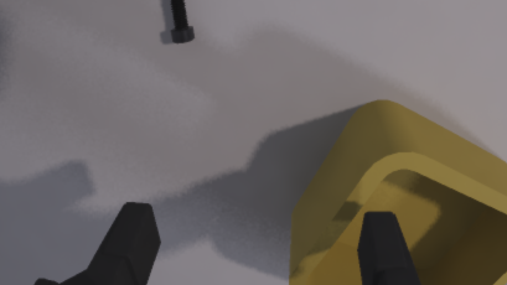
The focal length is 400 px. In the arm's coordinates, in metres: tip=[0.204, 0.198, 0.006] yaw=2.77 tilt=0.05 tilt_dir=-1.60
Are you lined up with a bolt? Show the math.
Bolt: at (179, 9)
Spot straight below the gripper: (268, 149)
Gap right in the image ~ -0.035 m
Gap up in the image ~ 0.064 m
Image right, in the arm's axes = (cos(yaw), sin(yaw)) = (cos(2.77), sin(2.77)) = (-0.932, 0.363)
Image up, in the arm's axes = (-sin(yaw), cos(yaw)) = (-0.363, -0.932)
Move = gap right * image right + gap up * image up = -0.035 * (-0.932, 0.363) + 0.064 * (-0.363, -0.932) = (0.009, -0.072) m
Target = tip + move = (0.204, 0.198) + (0.009, -0.072) = (0.213, 0.126) m
Length of the move = sqrt(0.009**2 + (-0.072)**2) = 0.073 m
Lined up (within 0.02 m)? 0.073 >= 0.02, so no
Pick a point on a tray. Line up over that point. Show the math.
Tray: at (427, 211)
Spot straight below the gripper: (268, 149)
Gap right in the image ~ 0.080 m
Gap up in the image ~ -0.032 m
Image right, in the arm's axes = (cos(yaw), sin(yaw)) = (cos(2.77), sin(2.77)) = (-0.932, 0.363)
Image up, in the arm's axes = (-sin(yaw), cos(yaw)) = (-0.363, -0.932)
Move = gap right * image right + gap up * image up = 0.080 * (-0.932, 0.363) + (-0.032) * (-0.363, -0.932) = (-0.063, 0.059) m
Target = tip + move = (0.204, 0.198) + (-0.063, 0.059) = (0.141, 0.257) m
Length of the move = sqrt((-0.063)**2 + 0.059**2) = 0.086 m
Already lined up (within 0.02 m)? 0.086 >= 0.02, so no
